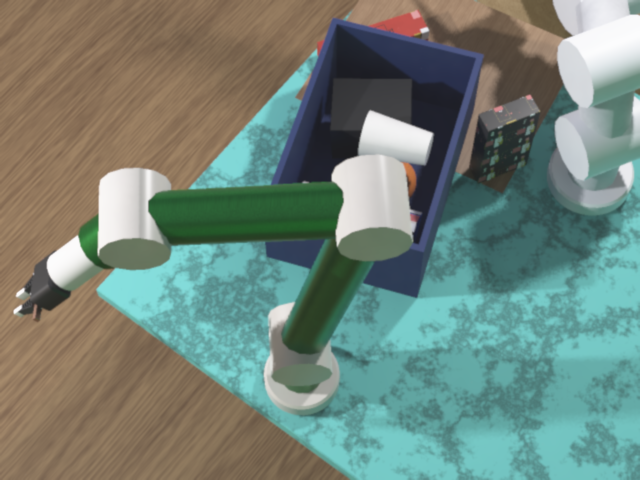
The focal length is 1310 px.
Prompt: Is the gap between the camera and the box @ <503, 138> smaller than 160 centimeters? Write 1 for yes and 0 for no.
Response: 0

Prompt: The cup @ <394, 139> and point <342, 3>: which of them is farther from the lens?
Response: point <342, 3>

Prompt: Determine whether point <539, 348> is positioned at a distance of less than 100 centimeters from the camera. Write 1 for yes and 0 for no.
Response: 0

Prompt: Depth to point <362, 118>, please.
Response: approximately 216 centimeters

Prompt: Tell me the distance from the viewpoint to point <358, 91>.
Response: approximately 219 centimeters

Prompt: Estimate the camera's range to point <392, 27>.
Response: approximately 234 centimeters

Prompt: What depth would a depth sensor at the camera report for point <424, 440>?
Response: approximately 203 centimeters

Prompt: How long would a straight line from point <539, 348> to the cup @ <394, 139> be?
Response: approximately 41 centimeters

